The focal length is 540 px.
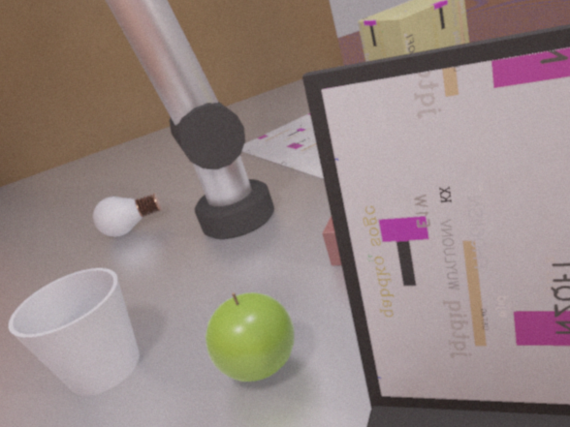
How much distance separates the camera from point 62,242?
29.48 inches

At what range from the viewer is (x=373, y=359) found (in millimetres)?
323

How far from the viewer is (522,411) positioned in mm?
299

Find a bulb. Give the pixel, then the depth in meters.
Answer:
(123, 213), 0.689 meters

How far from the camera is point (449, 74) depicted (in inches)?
9.72

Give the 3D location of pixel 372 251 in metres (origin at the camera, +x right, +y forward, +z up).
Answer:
(0.048, 0.295, -0.021)

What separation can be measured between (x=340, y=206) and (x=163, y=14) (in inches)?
13.24

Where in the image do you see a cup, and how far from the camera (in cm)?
[85,341], 41.6 cm

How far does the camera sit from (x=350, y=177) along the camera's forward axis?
284 mm

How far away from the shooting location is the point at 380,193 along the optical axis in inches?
11.06

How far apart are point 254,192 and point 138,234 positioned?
176 mm

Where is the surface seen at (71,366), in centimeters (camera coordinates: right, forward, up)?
(-16.3, 42.4, -11.7)

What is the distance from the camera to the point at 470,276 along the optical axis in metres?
0.28

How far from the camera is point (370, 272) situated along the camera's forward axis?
301 mm

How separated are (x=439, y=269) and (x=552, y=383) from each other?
90 mm
